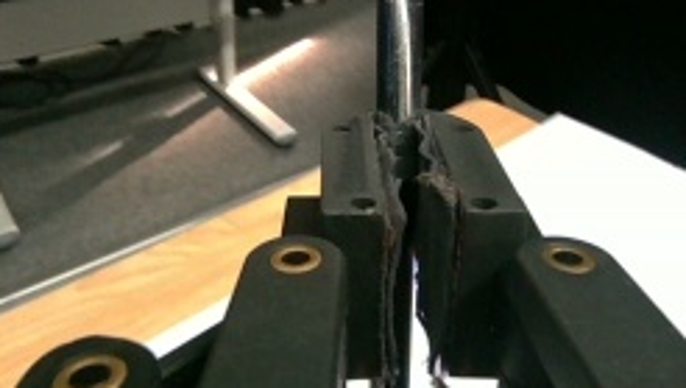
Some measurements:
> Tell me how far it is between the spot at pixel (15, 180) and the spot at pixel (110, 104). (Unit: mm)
412 mm
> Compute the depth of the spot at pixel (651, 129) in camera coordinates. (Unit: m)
1.157 m
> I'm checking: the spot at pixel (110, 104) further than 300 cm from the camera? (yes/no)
no
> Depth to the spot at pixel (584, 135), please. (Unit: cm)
60.6 cm
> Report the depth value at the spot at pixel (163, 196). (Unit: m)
1.519 m
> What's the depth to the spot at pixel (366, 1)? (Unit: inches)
104.8 in
